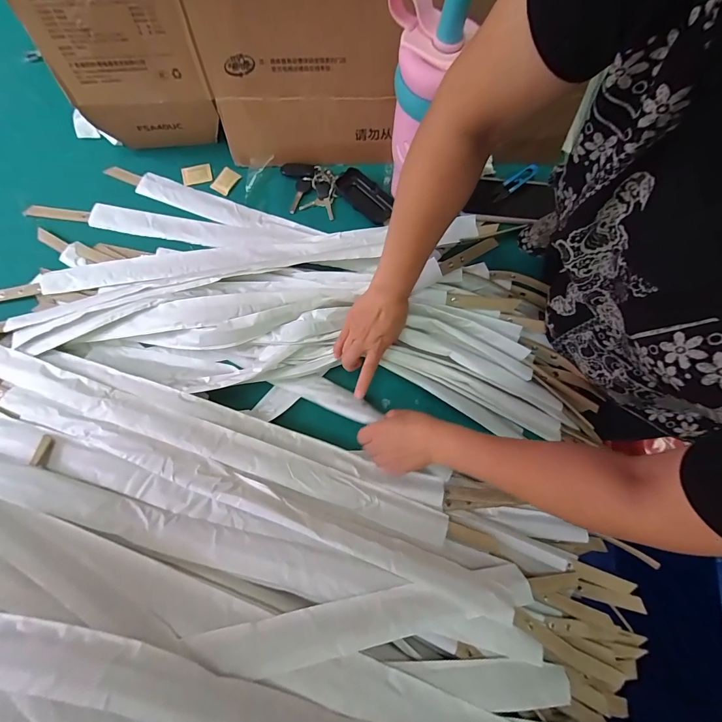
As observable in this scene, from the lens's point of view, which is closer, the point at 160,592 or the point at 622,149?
the point at 622,149

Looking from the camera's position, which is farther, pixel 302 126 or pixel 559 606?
pixel 302 126

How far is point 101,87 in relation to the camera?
1.763 feet

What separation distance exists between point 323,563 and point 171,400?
303mm

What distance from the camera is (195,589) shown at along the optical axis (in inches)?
14.59

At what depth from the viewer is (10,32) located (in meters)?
0.704

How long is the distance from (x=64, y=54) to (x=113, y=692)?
747 mm

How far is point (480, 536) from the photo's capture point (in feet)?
1.632

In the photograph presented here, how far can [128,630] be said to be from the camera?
12.88 inches

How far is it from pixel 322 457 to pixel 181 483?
0.184m

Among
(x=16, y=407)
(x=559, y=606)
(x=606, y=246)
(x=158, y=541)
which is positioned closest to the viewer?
(x=606, y=246)

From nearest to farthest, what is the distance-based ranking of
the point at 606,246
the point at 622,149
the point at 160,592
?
the point at 622,149, the point at 606,246, the point at 160,592

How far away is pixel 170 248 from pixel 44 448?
0.348m

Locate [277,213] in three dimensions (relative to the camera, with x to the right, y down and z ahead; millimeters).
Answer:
(-149, -263, 647)

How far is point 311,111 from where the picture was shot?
23.03 inches

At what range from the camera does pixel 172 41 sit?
1.644 ft

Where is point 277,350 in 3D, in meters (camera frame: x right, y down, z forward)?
(-0.124, -0.015, 0.542)

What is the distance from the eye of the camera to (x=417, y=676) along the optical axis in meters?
0.353

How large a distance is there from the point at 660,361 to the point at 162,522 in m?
0.522

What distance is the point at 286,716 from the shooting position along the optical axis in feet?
1.005

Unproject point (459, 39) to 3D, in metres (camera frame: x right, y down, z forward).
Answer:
(0.103, -0.334, 0.378)

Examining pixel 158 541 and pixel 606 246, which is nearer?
pixel 606 246

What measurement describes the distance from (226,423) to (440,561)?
1.089ft
